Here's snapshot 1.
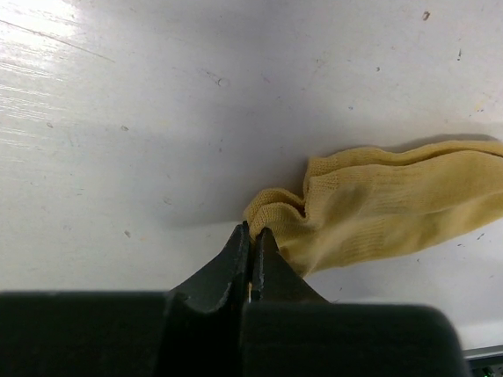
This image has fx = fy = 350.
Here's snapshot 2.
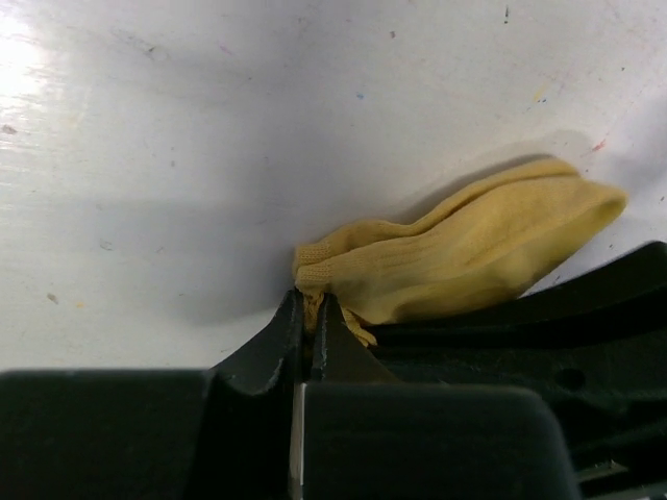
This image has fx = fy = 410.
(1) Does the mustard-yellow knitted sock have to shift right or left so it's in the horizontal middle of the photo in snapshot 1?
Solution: left
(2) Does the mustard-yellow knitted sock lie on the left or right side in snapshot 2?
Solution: right
